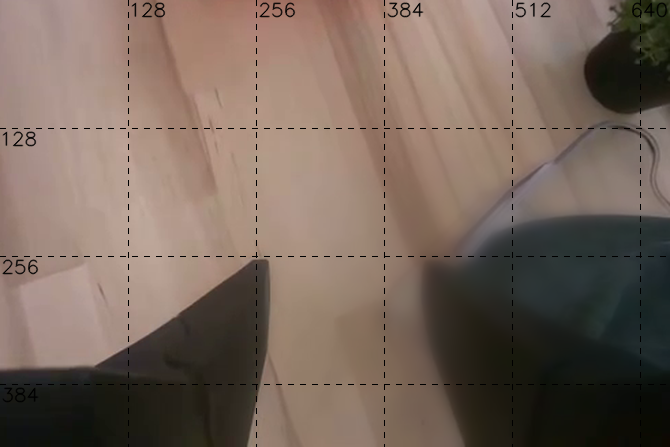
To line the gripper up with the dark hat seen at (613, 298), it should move 0.128m right and 0.056m down.
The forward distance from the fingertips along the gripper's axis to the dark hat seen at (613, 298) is 0.078m.
